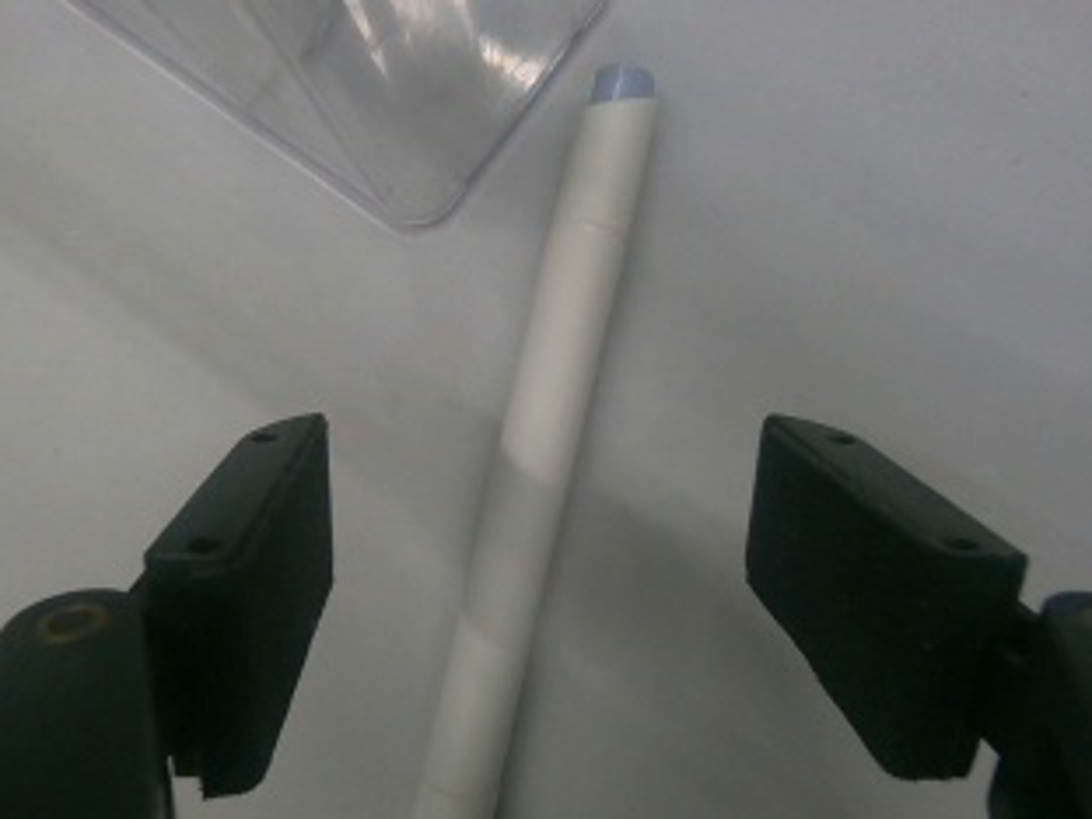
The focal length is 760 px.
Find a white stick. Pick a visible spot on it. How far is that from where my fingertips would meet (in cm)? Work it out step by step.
Where the fingertips would meet: pixel (518, 464), depth ≈ 11.2 cm
White stick: pixel (547, 397), depth ≈ 12.1 cm
Forward = object depth - fingertip depth = 12.1 - 11.2 = 0.9 cm
Right of the fingertips ≈ 0.5 cm
Down from the fingertips ≈ -1.0 cm
Distance = √(forward² + right² + down²) = √(0.9² + 0.5² + (-1.0)²) = 1.4 cm
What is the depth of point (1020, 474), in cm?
12.0
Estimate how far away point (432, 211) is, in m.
0.137
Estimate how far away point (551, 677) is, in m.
0.125
